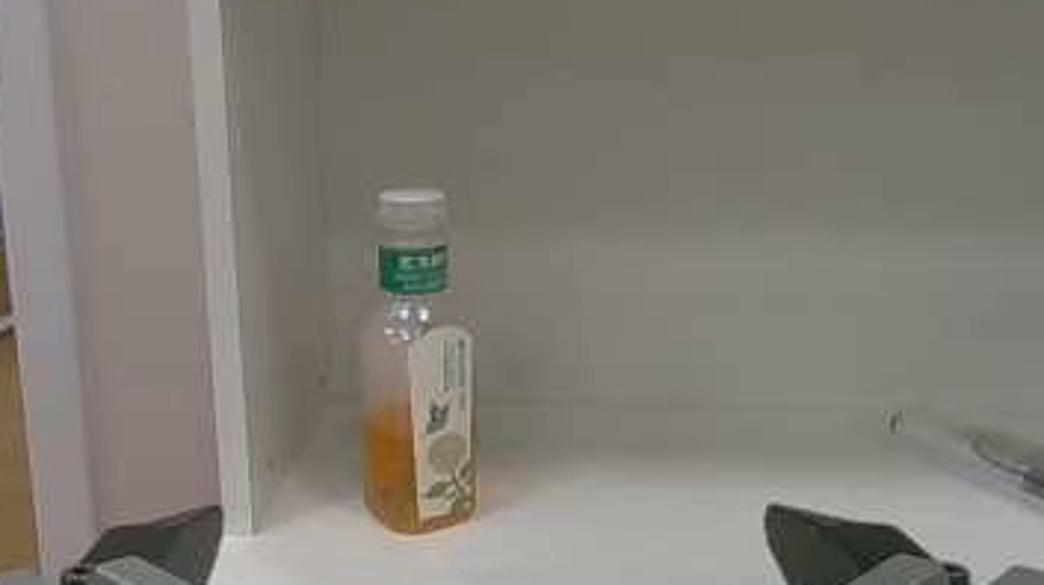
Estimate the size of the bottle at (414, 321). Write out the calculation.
Physical size ≈ 20.6 cm
Edges: (411, 190), (420, 532)
Size in the image = √((420 - 411)² + (532 - 190)²) = 342 px
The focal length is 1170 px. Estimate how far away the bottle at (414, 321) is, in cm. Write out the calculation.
Depth = focal length · physical size / size in the image = 1170 · 20.6 / 342 = 70.5 cm
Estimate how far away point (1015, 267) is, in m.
0.849
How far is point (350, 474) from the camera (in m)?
0.789
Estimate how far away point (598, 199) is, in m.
0.873
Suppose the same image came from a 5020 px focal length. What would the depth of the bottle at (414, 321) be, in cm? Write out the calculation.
Depth = focal length · physical size / size in the image = 5020 · 20.6 / 342 = 302.4 cm
